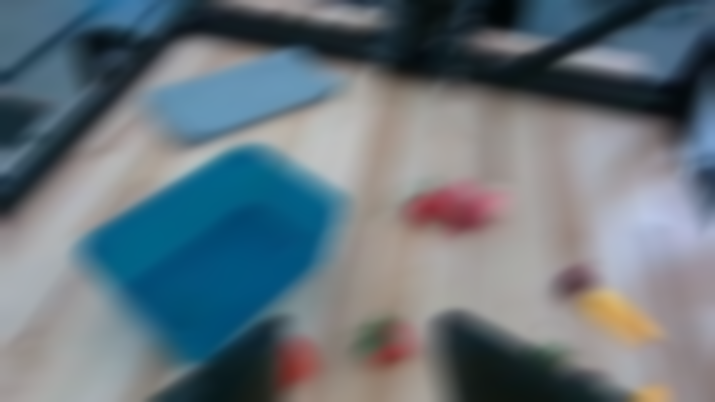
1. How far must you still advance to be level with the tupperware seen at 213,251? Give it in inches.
12.4 inches
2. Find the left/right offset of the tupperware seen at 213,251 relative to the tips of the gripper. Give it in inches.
4.4 inches to the left
